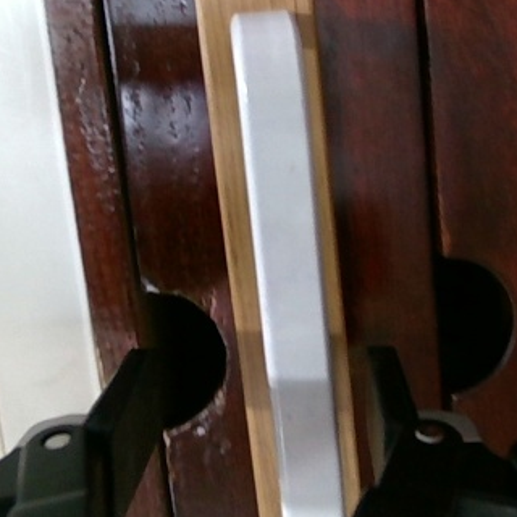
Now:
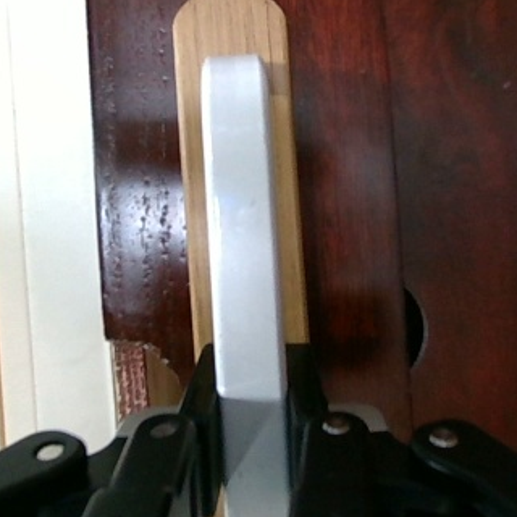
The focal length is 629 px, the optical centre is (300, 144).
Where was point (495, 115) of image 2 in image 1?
out of view
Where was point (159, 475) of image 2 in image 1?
on the gripper
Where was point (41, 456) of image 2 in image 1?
on the gripper
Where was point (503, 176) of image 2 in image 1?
out of view
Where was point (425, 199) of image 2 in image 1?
out of view
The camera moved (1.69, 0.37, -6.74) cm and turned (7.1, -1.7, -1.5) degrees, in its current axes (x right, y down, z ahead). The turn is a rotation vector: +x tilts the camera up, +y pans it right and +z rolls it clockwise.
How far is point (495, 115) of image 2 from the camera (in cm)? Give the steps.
Match in image 1: out of view, so can't triangulate
Depth by eye ~ 23.3 cm
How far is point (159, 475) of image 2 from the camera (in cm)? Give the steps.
Match in image 1: it moves with the camera, so can't triangulate
Depth by eye ~ 9.7 cm
